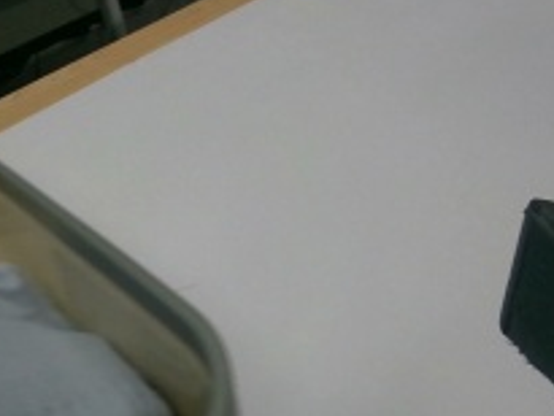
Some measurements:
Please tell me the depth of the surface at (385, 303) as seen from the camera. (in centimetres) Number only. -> 26.0
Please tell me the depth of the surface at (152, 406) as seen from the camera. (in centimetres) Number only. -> 19.2
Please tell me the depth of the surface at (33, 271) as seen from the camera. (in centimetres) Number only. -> 23.5
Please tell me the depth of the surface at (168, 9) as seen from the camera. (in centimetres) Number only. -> 238.1
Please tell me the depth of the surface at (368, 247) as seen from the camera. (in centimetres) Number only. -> 29.0
